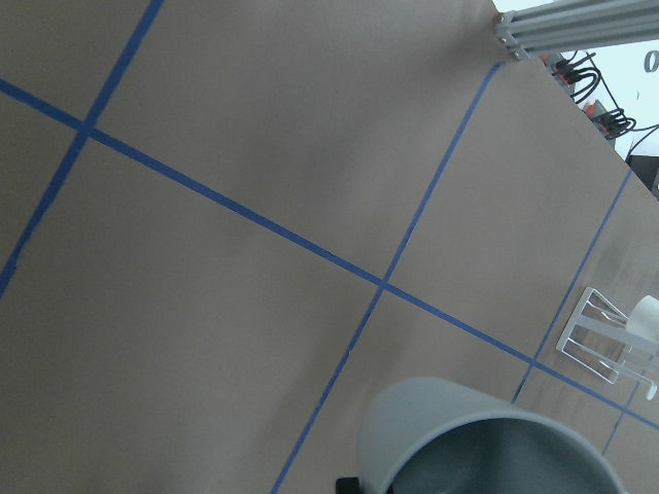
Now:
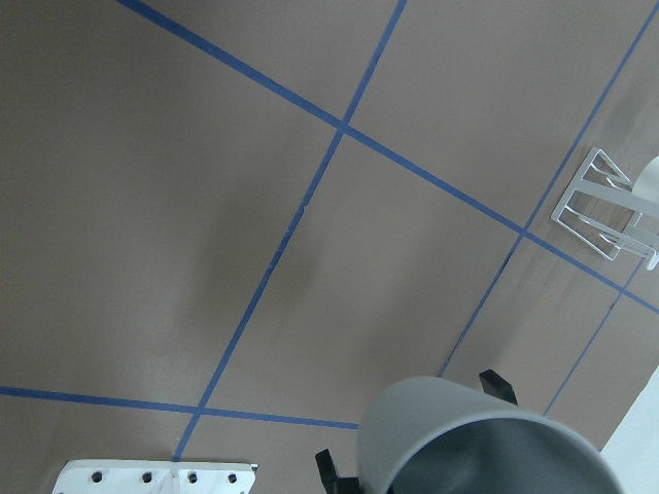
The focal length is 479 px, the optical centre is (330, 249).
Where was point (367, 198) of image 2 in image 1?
[401, 341]
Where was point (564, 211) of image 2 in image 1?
[567, 342]
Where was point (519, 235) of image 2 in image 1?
[529, 365]
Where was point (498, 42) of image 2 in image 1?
[505, 211]
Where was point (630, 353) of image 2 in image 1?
[637, 470]
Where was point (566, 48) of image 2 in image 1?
[559, 211]
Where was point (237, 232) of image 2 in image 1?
[294, 376]
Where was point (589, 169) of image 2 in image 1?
[586, 305]
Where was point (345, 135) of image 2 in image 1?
[385, 291]
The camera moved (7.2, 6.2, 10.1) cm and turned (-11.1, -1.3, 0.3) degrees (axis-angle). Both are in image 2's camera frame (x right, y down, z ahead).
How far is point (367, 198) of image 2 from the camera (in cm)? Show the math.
Same point in image 1: (401, 341)
Lens distortion: small
Without the rotation = (401, 341) rotated by (11.1, 1.3, -0.3) degrees = (411, 247)
Shift in y = 247 − 198 = 49 px
Pixels from centre = 247 − 249 = -2 px
Depth = (focal length × move down − pixels from centre × move ahead) ÷ shift = (479 × 6.2 − (-2) × 10.1) ÷ 49 = (2969.8 − (-20.2)) ÷ 49 = 2990 ÷ 49 = 61.0 cm
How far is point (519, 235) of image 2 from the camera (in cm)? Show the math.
Same point in image 1: (529, 365)
Lens distortion: small
Without the rotation = (529, 365) rotated by (11.1, 1.3, -0.3) degrees = (537, 270)
Shift in y = 270 − 235 = 35 px
Pixels from centre = 270 − 249 = 21 px
Depth = (focal length × move down − pixels from centre × move ahead) ÷ shift = (479 × 6.2 − 21 × 10.1) ÷ 35 = (2969.8 − 212.1) ÷ 35 = 2757.7 ÷ 35 = 78.8 cm
